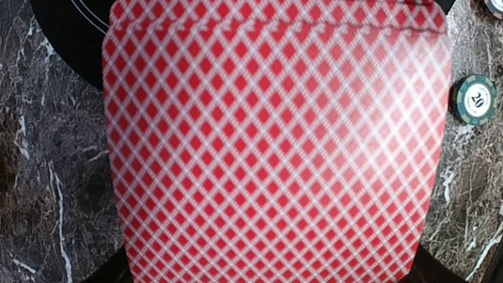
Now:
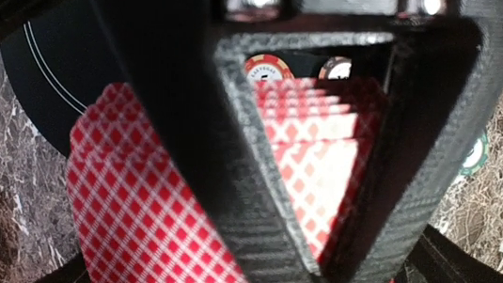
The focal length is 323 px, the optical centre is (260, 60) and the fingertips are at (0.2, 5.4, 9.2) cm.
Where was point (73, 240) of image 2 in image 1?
[75, 163]
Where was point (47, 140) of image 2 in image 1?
[62, 58]
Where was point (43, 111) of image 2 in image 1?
[62, 29]
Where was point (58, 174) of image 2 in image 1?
[69, 93]
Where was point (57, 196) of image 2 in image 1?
[65, 116]
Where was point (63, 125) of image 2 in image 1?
[80, 42]
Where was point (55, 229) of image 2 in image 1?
[58, 152]
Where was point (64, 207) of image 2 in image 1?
[70, 127]
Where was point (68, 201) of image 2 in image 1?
[75, 121]
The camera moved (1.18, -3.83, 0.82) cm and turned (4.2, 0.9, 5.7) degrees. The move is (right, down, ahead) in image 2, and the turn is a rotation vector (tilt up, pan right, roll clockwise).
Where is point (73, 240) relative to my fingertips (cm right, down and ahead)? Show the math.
In image 1: (75, 163)
Lens distortion: too large to triangulate
Estimated depth: about 23.3 cm
Right of the camera: about -17.4 cm
Down from the camera: about 16.7 cm
From the fingertips = (right, down, depth) - fingertips = (-17.4, 16.7, 23.3) - (0.2, 5.4, 9.2) = (-17.6, 11.3, 14.1) cm
Would closing now pinch that exact spot? no
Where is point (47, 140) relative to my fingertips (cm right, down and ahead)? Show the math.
In image 1: (62, 58)
Lens distortion: too large to triangulate
Estimated depth: about 24.9 cm
Right of the camera: about -19.8 cm
Down from the camera: about 7.4 cm
From the fingertips = (right, down, depth) - fingertips = (-19.8, 7.4, 24.9) - (0.2, 5.4, 9.2) = (-20.0, 2.0, 15.7) cm
Would closing now pinch that exact spot? no
